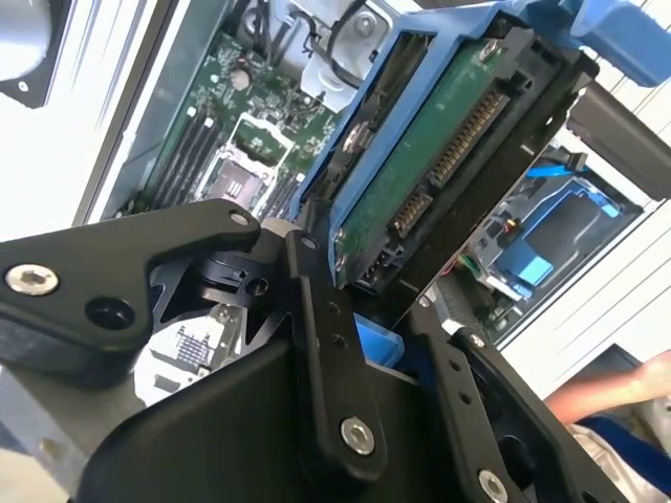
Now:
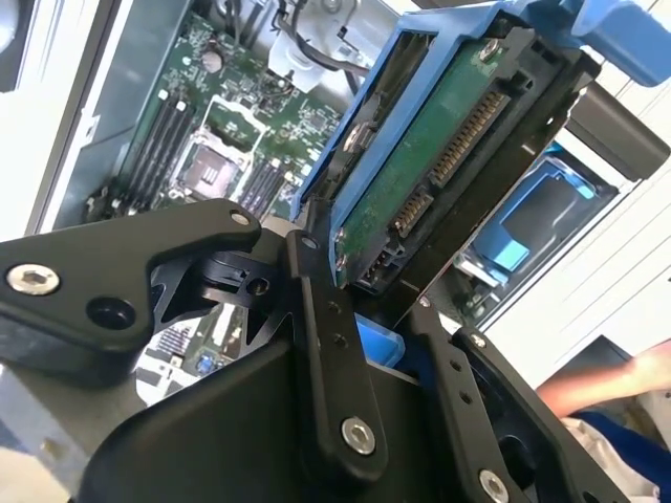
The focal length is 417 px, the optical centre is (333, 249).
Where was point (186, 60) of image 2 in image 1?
[214, 77]
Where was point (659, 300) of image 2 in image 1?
[670, 308]
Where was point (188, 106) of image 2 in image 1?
[215, 122]
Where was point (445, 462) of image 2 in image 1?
on the gripper
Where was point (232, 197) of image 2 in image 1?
[255, 210]
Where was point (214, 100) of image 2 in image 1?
[242, 117]
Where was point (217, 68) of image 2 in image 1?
[245, 86]
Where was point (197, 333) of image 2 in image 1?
[221, 344]
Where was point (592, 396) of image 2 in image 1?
[602, 402]
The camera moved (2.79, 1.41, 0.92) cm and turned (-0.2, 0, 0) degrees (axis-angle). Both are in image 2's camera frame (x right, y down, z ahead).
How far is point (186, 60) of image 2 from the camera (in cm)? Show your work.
Same point in image 1: (214, 77)
Lens distortion: small
Without the rotation = (214, 77) rotated by (0.2, 0, 0) degrees = (214, 75)
Shift in x = 214 - 186 = 28 px
Pixels from centre = 214 - 333 = -119 px
Depth = (focal length * move right - pixels from centre * move ahead) / shift = (417 * 2.79 - (-119) * 0.92) / 28 = (1163.43 - (-109.48)) / 28 = 1272.91 / 28 = 45.5 cm
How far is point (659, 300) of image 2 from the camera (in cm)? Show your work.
Same point in image 1: (670, 308)
Lens distortion: small
Without the rotation = (670, 308) rotated by (0.2, 0, 0) degrees = (670, 307)
Shift in x = 670 - 659 = 11 px
Pixels from centre = 670 - 333 = 337 px
Depth = (focal length * move right - pixels from centre * move ahead) / shift = (417 * 2.79 - 337 * 0.92) / 11 = (1163.43 - 310.04) / 11 = 853.39 / 11 = 77.6 cm
